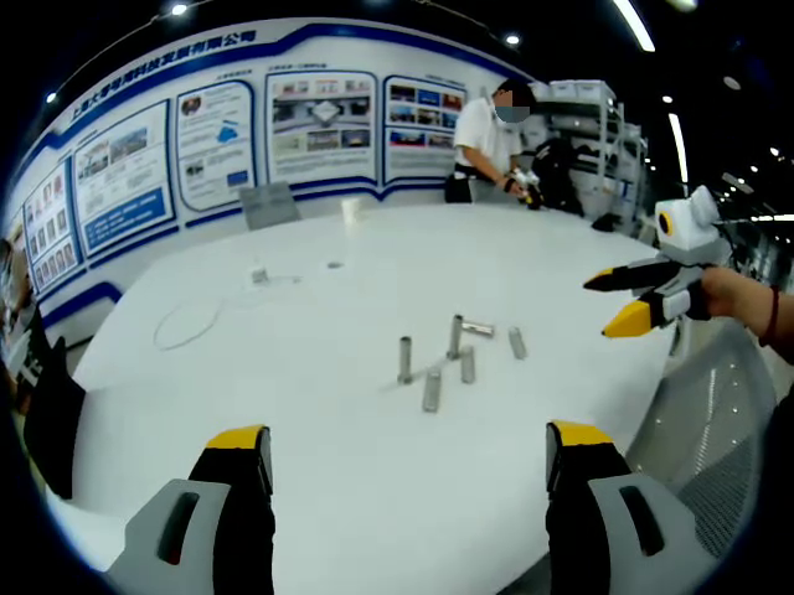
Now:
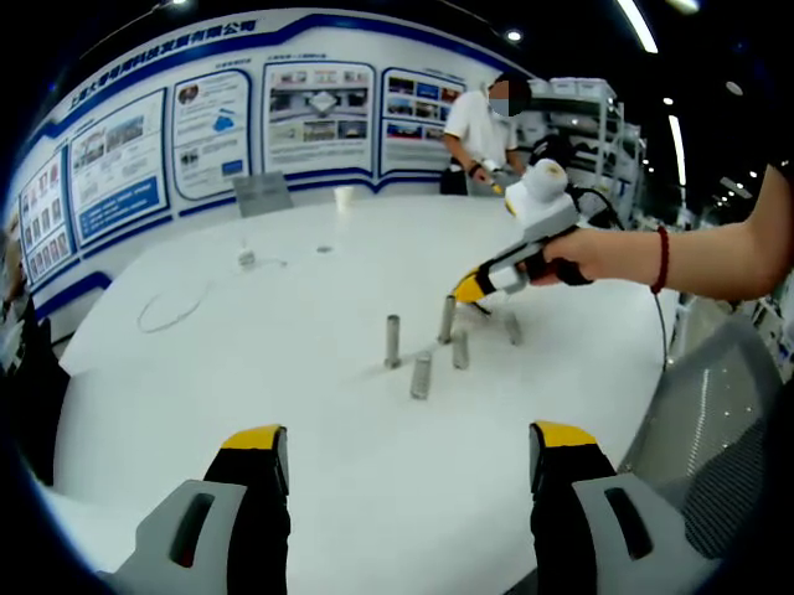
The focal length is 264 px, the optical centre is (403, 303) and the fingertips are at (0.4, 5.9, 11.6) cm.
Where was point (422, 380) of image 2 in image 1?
[433, 394]
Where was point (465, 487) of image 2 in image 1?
[477, 491]
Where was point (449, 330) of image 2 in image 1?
[457, 346]
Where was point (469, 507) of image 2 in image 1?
[483, 509]
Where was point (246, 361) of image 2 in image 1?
[264, 379]
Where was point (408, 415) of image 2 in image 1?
[420, 429]
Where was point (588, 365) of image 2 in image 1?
[590, 373]
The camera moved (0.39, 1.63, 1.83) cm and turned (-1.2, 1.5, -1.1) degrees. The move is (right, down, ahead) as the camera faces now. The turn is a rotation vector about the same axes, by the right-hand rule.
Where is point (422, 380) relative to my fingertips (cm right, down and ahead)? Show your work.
Same point in image 1: (433, 394)
Lens distortion: small
Without the rotation = (433, 394) rotated by (1.2, -1.5, 1.1) degrees = (424, 388)
Parallax in y = 388 - 380 = 8 px, too small to triangulate
Estimated depth ~ 24.4 cm
Right of the camera ~ 1.8 cm
Down from the camera ~ 7.3 cm
Offset = (right, down, depth) - fingertips = (1.8, 7.3, 24.4) - (0.4, 5.9, 11.6) = (1.4, 1.4, 12.8) cm
Between the fingers? no
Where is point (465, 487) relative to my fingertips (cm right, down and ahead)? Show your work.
Same point in image 1: (477, 491)
Lens distortion: too large to triangulate
Estimated depth ~ 15.4 cm
Right of the camera ~ 4.5 cm
Down from the camera ~ 13.4 cm
Offset = (right, down, depth) - fingertips = (4.5, 13.4, 15.4) - (0.4, 5.9, 11.6) = (4.1, 7.5, 3.8) cm
Between the fingers? no
